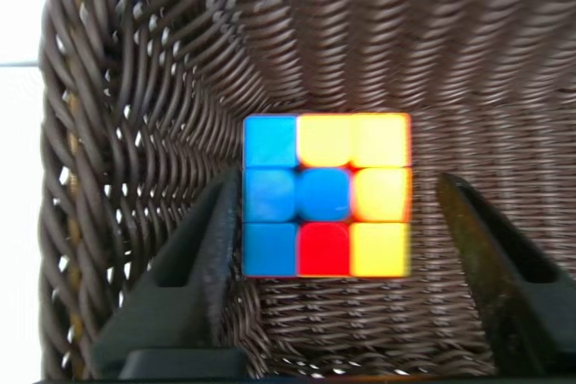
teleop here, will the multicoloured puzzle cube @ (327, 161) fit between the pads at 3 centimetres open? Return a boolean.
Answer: false
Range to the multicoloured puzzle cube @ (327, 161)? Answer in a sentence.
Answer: It's 12.0 centimetres away.
